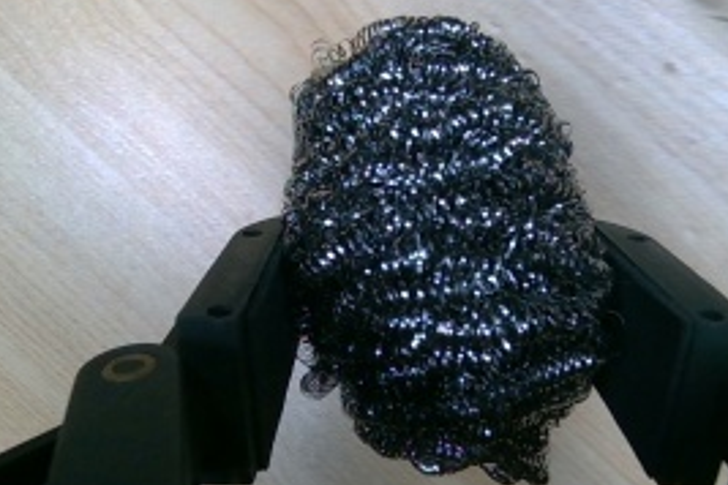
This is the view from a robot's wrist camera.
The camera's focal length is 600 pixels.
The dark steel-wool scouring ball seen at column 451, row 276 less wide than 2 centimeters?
No.
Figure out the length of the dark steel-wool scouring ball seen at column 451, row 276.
5.8 centimeters end to end.
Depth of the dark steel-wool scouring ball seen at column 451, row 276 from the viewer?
It's 6.9 centimeters away.
